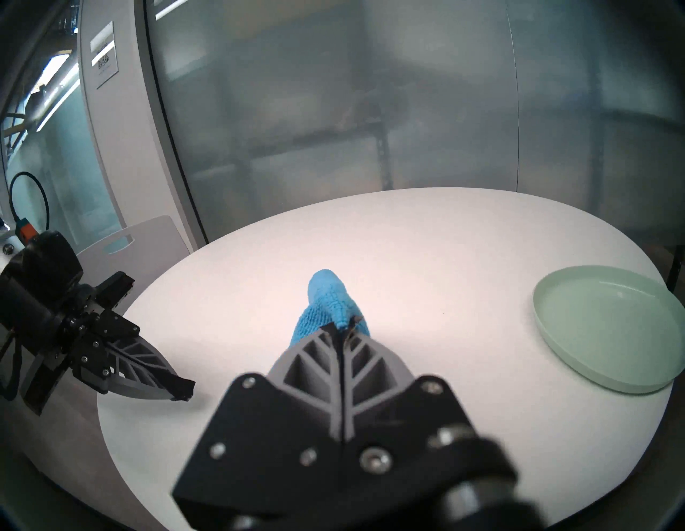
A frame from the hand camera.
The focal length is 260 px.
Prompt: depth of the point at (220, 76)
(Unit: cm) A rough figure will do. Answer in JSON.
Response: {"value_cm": 91}

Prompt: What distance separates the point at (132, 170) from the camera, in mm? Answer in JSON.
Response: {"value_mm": 1120}

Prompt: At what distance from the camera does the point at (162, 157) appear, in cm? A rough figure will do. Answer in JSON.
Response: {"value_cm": 104}

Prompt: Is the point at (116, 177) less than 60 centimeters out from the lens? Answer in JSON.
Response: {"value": false}

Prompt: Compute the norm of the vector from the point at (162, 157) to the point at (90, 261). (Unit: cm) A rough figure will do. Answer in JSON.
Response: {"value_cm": 55}

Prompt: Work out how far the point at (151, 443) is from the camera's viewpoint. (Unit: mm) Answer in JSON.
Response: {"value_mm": 185}

